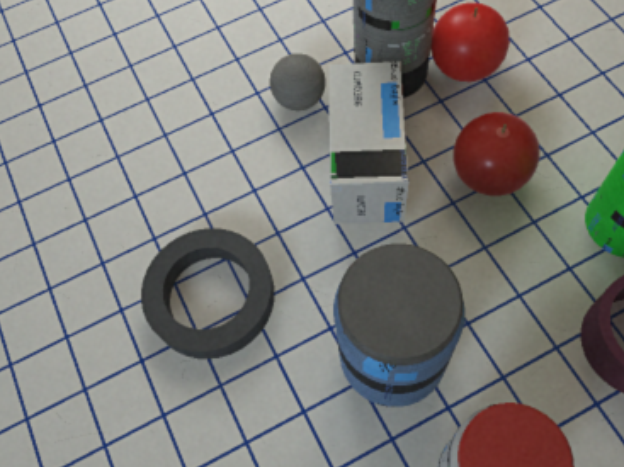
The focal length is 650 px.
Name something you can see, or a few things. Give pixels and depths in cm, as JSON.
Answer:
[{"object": "ball", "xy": [298, 82], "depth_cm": 62.3}, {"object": "box", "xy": [368, 143], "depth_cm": 55.8}, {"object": "jar", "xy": [397, 323], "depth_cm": 42.1}]

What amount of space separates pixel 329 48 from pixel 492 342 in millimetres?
355

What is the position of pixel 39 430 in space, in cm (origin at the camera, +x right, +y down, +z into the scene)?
(-22.8, 16.5, 54.7)

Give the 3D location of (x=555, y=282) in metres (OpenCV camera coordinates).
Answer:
(0.212, 0.043, 0.568)

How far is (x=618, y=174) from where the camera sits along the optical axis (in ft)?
1.67

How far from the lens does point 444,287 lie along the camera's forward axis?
1.407ft

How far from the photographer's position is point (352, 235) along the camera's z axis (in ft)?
1.98

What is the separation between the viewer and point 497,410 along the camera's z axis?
0.40 metres

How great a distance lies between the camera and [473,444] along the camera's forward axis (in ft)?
1.29

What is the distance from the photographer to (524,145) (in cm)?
55.6

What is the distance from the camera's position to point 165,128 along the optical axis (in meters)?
0.67

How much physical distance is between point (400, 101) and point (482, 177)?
0.10m

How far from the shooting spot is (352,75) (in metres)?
0.59
